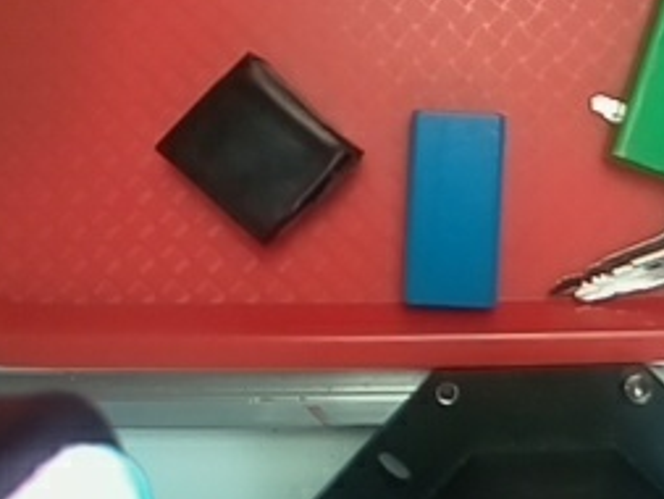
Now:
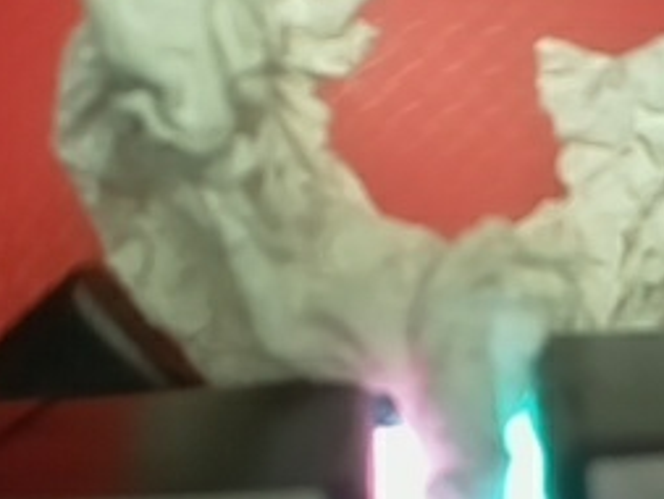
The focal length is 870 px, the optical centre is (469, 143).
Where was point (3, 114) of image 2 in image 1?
out of view
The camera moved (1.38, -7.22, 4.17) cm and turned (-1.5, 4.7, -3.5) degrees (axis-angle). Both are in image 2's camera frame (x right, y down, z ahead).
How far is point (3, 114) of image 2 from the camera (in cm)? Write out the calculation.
In image 1: out of view, so can't triangulate
Depth ≈ 24.1 cm
